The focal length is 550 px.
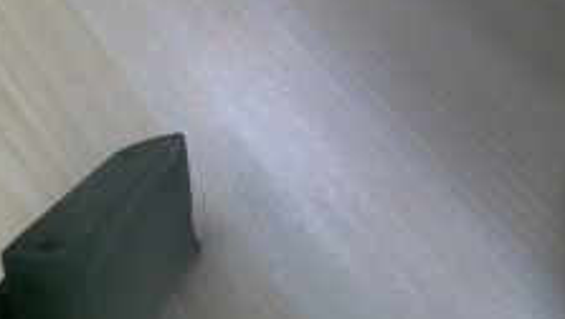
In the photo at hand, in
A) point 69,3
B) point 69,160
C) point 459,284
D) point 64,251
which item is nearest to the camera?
point 64,251

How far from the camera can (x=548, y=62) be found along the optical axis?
113mm

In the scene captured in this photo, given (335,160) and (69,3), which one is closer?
(335,160)

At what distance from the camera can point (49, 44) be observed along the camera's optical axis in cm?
13.5

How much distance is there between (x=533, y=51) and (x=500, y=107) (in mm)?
17

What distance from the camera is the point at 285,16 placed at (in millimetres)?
129

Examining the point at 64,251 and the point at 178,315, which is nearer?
the point at 64,251

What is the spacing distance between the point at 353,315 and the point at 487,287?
0.025 meters

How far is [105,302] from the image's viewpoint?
0.214ft

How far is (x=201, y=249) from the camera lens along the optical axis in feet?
0.352

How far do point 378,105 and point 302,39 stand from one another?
0.081ft

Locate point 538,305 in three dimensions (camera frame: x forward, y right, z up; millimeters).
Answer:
(93, 45, -26)

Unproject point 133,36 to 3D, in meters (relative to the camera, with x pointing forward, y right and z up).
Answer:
(0.133, -0.034, 0.029)

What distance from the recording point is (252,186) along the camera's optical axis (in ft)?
0.366

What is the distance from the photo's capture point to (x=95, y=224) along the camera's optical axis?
66 mm

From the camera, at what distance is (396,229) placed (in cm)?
10.3

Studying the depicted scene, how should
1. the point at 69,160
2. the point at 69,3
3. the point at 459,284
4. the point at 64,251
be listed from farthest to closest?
1. the point at 69,3
2. the point at 69,160
3. the point at 459,284
4. the point at 64,251

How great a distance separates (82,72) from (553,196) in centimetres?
10.5

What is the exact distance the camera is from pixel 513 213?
10.0cm

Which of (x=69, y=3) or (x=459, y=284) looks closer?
(x=459, y=284)

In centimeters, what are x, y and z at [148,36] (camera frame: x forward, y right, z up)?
(13.2, -3.1, 2.9)
